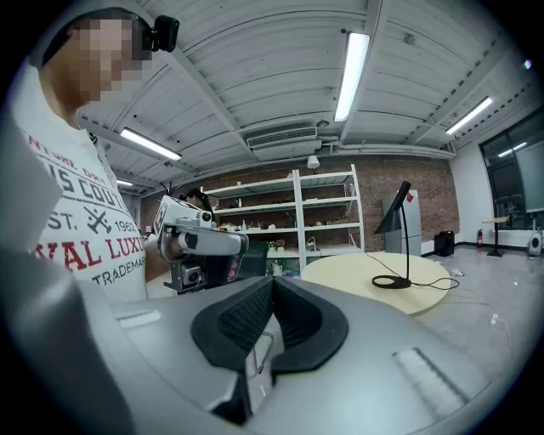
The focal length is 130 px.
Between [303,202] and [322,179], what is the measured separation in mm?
624

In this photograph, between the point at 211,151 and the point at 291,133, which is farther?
the point at 211,151

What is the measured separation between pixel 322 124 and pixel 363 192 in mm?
1689

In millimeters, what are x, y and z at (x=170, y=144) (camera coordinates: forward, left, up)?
(2116, 2250, 1535)

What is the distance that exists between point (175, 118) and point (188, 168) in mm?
1947

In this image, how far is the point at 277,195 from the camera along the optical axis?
9.037ft

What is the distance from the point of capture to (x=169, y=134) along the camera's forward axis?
71.68 inches

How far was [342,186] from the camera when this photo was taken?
2503mm

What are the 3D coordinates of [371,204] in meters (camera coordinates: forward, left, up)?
(2.357, -2.063, 0.242)

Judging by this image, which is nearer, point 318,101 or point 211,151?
point 318,101

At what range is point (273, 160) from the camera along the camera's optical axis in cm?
274.8

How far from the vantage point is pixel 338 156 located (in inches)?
101.87

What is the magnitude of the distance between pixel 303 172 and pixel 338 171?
2.566 feet

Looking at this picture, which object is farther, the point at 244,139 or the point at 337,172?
the point at 337,172

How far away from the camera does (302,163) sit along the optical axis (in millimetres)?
2709

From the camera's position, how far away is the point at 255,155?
8.288ft

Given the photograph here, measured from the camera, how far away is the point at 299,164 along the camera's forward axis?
2721mm

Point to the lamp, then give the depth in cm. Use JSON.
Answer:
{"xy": [393, 217], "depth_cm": 49.2}
